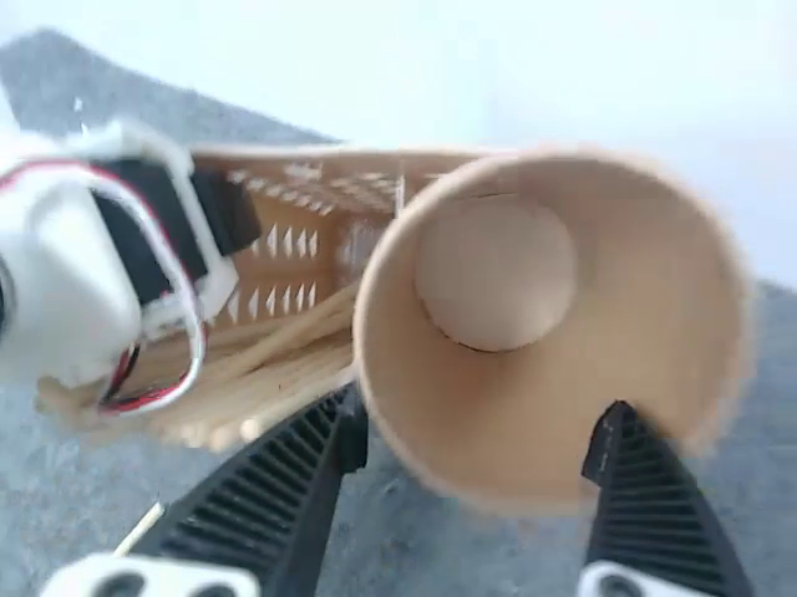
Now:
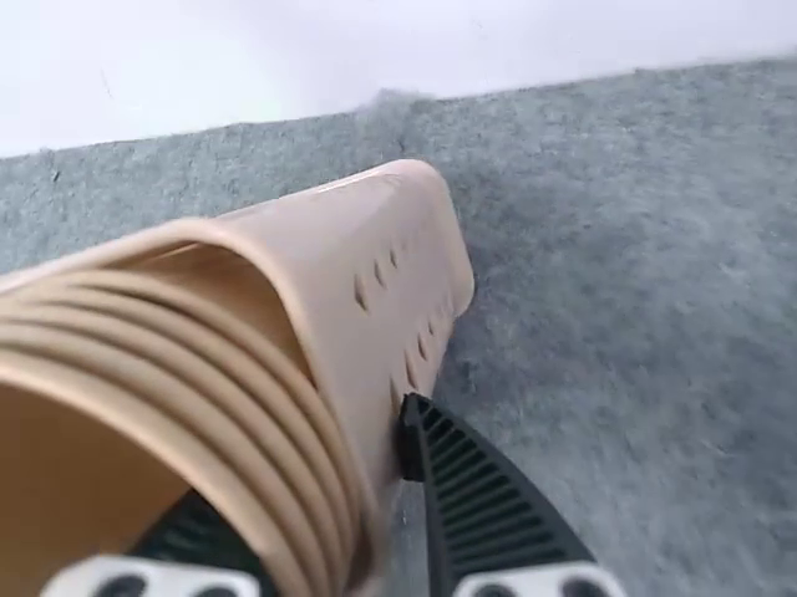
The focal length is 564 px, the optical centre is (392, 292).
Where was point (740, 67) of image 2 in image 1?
[765, 287]
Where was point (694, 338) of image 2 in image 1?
hidden
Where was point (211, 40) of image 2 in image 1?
[367, 77]
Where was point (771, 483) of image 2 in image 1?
out of view
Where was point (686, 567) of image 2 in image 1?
out of view
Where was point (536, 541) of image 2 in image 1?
on the gripper
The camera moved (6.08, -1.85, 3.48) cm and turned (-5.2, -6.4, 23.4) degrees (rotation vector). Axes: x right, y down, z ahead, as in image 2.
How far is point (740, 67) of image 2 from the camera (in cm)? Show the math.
In image 1: (765, 287)
Lens distortion: small
Corrected for the turn = (765, 287) rotated by (5.2, 6.4, -23.4) degrees = (821, 57)
Shift in x = 821 - 740 = 81 px
Pixels from centre = 821 - 392 = 429 px
Depth = (focal length * move right - pixels from centre * move ahead) / shift = (564 * 6.08 - 429 * 3.48) / 81 = (3429.12 - 1492.92) / 81 = 1936.2 / 81 = 23.9 cm
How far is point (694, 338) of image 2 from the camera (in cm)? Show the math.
In image 1: hidden, so can't triangulate
Depth ~ 21.8 cm
